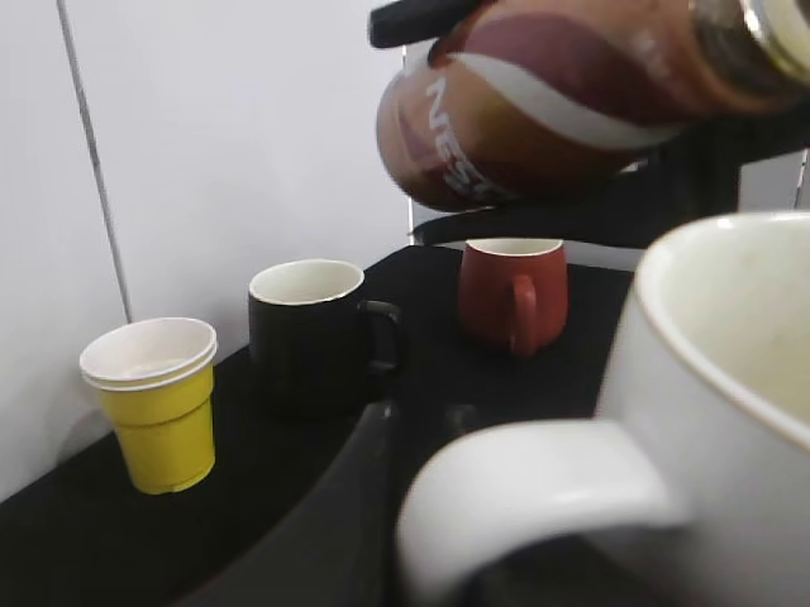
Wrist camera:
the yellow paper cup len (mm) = 104
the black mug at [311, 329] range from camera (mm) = 413
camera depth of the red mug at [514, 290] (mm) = 482
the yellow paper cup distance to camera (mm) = 340
